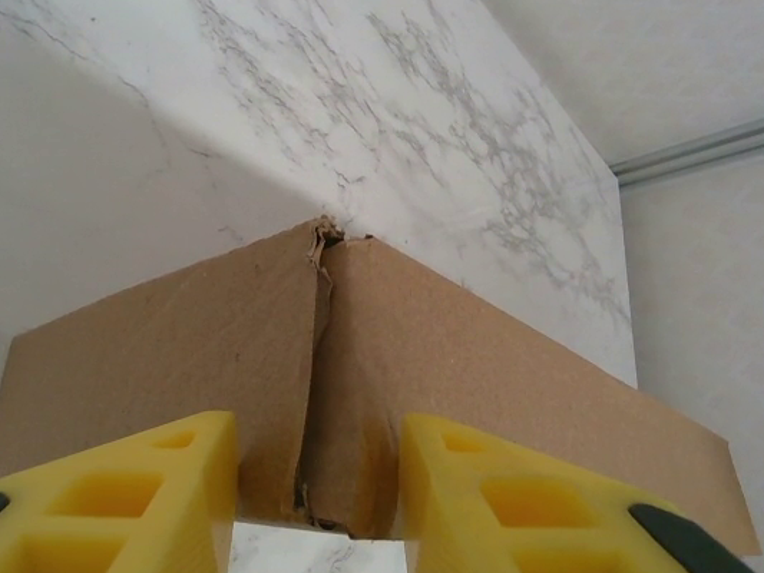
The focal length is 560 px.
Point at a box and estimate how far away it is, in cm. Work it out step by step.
Location: (240, 334)
Edges: (365, 537), (409, 258)
Size in the image = sqrt((409 - 365)^2 + (537 - 258)^2) = 282 px
Physical size: about 5.1 cm
Depth = focal length * physical size / size in the image = 560 * 5.1 / 282 = 10.1 cm
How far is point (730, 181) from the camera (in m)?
0.763
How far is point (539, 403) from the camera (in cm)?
13.8
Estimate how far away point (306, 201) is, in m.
0.330
